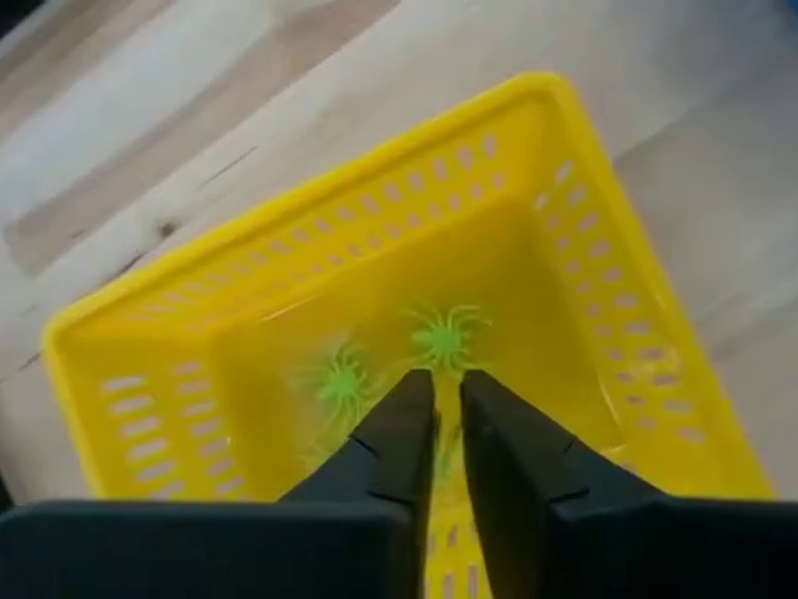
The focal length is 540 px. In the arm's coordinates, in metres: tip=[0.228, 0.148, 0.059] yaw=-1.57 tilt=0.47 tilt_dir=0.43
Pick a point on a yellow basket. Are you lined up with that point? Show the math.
Yellow basket: pixel (364, 198)
Where the gripper would land: (477, 377)
Error right in the picture: about -0.025 m
Error up in the picture: about 0.048 m
Picture right, in the arm's axes = (cos(yaw), sin(yaw)) = (cos(-1.57), sin(-1.57)) = (0.001, -1.000)
Picture up, in the arm's axes = (-sin(yaw), cos(yaw)) = (1.000, 0.001)
Move = error right * picture right + error up * picture up = -0.025 * (0.001, -1.000) + 0.048 * (1.000, 0.001) = (0.048, 0.025) m
Goal = tip + move = (0.228, 0.148) + (0.048, 0.025) = (0.276, 0.173) m
Length of the move = sqrt(0.048^2 + 0.025^2) = 0.054 m
Lined up (within 0.02 m)? 0.054 >= 0.02, so no
